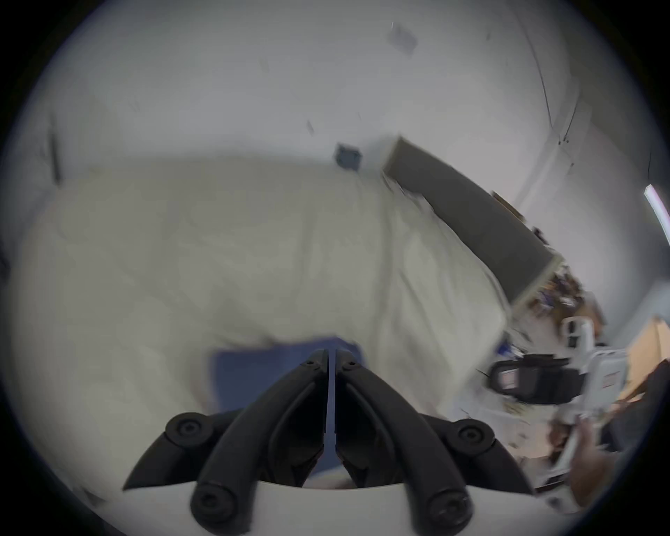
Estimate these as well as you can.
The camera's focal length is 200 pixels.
Question: Distance from camera: which is greater, point (241, 405) or point (372, 398)?
Answer: Point (241, 405)

Question: 800 mm: is point (285, 214) farther than that from the camera? Return a boolean.
Answer: False

Question: Does point (293, 388) appear deeper in the image than point (175, 298)? Return a boolean.
Answer: False

Question: Determine whether point (202, 388) is located at a distance greater than 400 mm from the camera. Return a boolean.
Answer: False

Question: Tell me the distance between point (241, 405) and point (202, 388).
Answer: 60 mm

Question: camera to point (246, 369) distance pls
Answer: 241 mm

